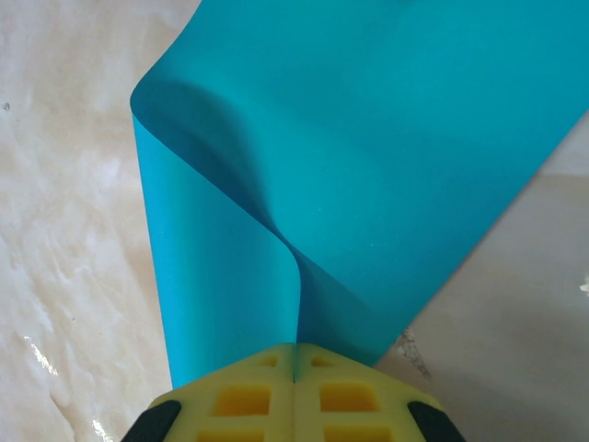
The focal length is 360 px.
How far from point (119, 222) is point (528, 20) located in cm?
12.4

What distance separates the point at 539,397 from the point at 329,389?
1.68 inches

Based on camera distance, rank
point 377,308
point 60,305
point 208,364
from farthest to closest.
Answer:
1. point 60,305
2. point 208,364
3. point 377,308

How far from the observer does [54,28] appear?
0.132m

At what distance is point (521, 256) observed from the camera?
72 mm

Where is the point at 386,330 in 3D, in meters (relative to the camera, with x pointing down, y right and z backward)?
(0.025, 0.021, -0.084)

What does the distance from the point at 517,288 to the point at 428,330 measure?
0.066ft

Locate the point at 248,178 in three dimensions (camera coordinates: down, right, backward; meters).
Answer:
(-0.013, -0.012, -0.097)

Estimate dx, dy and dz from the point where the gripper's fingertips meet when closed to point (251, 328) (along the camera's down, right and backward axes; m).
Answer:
(-0.007, -0.013, -0.007)

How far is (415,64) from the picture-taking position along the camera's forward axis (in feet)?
0.255

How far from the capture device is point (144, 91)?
11.3 centimetres

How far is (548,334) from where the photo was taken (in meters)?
0.071

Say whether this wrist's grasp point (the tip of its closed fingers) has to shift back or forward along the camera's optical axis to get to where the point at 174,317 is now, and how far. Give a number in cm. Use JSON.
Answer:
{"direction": "forward", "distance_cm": 1.9}

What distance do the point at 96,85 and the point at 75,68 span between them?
0.013 m

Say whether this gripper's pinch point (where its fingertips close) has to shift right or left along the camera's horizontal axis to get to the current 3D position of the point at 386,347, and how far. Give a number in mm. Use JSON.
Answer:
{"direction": "right", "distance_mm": 21}

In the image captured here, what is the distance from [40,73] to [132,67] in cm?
5.1

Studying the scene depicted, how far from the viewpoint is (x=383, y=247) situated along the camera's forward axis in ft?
0.274

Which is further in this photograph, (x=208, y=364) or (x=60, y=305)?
(x=60, y=305)

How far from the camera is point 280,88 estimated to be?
91 millimetres

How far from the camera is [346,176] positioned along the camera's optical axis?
86 millimetres

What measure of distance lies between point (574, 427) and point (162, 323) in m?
0.108

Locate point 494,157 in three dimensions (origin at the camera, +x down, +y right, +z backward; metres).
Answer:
(-0.014, 0.040, -0.072)

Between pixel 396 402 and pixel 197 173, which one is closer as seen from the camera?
pixel 396 402

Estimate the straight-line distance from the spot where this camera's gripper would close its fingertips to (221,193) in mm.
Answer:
50

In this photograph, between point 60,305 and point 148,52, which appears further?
point 60,305

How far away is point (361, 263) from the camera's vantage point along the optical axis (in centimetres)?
8.6

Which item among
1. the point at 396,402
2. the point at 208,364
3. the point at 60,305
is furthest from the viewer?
the point at 60,305
